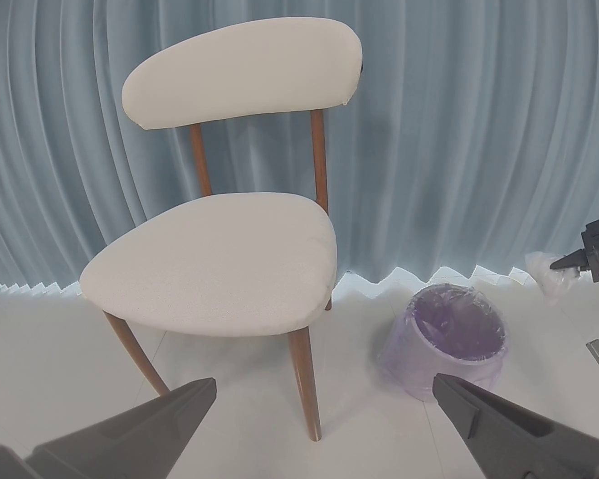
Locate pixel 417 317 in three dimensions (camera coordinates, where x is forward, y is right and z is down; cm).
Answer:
(43.5, 24.5, 16.0)

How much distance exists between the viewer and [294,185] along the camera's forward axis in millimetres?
712

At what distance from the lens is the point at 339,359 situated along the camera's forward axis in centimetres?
60.1

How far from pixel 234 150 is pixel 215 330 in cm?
54.9

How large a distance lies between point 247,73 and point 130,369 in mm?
824

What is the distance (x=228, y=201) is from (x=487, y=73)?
31.58 inches

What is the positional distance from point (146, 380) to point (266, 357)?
0.368m

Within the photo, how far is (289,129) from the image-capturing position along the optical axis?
24.28 inches

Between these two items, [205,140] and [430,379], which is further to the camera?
[205,140]

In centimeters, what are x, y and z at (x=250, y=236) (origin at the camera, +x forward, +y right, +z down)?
(34.6, -7.1, -0.5)

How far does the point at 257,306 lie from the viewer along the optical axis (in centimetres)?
22.6

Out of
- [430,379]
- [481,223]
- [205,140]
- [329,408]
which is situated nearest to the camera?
[430,379]

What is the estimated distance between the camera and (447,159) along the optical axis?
596 mm

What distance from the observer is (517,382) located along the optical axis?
424mm

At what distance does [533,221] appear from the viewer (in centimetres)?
64.1

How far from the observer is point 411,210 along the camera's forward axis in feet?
2.402

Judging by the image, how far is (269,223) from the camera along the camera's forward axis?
1.247 ft

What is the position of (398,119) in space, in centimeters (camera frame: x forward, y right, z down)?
(52.8, 24.0, -30.6)

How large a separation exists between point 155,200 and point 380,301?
0.806 m

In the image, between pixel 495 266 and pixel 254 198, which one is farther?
pixel 495 266

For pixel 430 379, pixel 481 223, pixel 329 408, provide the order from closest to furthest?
pixel 430 379 → pixel 329 408 → pixel 481 223

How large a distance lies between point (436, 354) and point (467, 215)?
60.1 centimetres

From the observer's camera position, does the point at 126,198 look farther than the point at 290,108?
Yes
